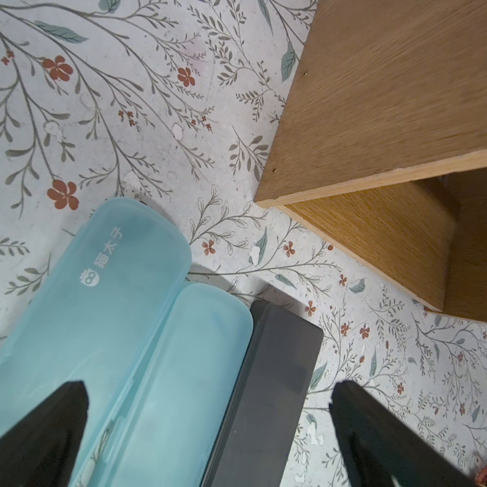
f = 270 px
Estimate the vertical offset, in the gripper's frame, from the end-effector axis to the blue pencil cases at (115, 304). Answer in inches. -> 1.2 inches down
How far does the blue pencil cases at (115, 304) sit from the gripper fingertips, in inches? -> Approximately 4.4 inches
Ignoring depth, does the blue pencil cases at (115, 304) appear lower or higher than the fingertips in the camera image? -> Higher
